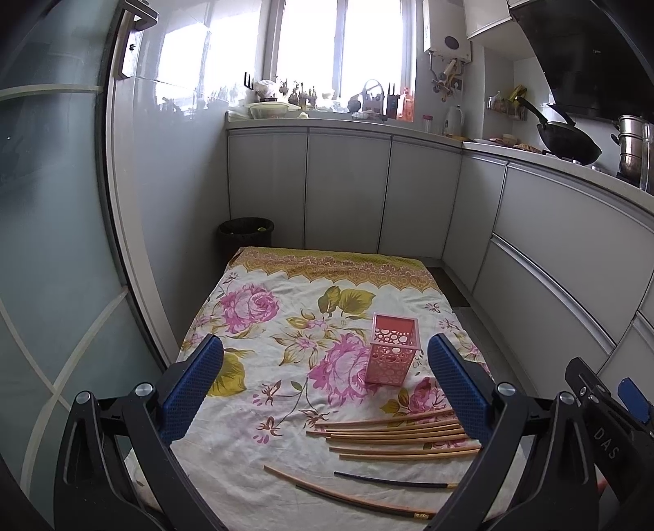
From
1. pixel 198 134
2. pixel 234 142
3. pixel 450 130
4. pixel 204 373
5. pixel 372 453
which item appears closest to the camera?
pixel 204 373

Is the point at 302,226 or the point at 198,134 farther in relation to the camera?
the point at 302,226

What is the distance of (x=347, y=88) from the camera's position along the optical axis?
148.0cm

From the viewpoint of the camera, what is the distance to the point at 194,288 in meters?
0.88

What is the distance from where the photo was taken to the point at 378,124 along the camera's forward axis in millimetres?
1048

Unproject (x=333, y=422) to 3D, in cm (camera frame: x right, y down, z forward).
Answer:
(0.9, 23.3, 32.9)

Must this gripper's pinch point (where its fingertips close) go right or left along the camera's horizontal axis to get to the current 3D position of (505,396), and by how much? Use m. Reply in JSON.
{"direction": "right", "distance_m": 0.059}

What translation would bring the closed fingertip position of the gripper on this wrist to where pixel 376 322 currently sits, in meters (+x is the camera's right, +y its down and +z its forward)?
(0.084, 0.060, 0.289)

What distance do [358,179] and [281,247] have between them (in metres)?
0.54

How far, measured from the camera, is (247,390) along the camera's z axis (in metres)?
0.36

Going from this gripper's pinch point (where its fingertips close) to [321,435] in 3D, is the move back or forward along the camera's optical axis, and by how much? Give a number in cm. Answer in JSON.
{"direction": "forward", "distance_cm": 17.6}

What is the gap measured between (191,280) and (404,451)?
86.9 centimetres

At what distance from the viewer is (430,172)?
115.9 centimetres

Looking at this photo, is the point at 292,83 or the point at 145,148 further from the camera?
the point at 292,83

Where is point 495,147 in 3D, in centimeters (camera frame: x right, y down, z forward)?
(70.5, -50.6, 79.9)

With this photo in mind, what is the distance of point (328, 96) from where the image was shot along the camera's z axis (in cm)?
147.7

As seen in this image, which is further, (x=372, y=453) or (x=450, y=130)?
(x=450, y=130)

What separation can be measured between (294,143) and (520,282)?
3.719ft

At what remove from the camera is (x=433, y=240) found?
1.35 m

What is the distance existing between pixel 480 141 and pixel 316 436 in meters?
1.64

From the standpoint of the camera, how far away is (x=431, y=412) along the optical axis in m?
0.34

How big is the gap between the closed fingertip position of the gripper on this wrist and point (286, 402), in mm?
294

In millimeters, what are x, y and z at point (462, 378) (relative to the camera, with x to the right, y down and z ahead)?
(50, 41, 78)

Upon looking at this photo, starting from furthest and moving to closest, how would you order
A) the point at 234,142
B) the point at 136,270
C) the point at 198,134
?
the point at 234,142 > the point at 198,134 > the point at 136,270

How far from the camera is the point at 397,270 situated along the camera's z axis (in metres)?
0.75

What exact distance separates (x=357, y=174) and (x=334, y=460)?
1.16 metres

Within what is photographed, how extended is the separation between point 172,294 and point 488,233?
125.8cm
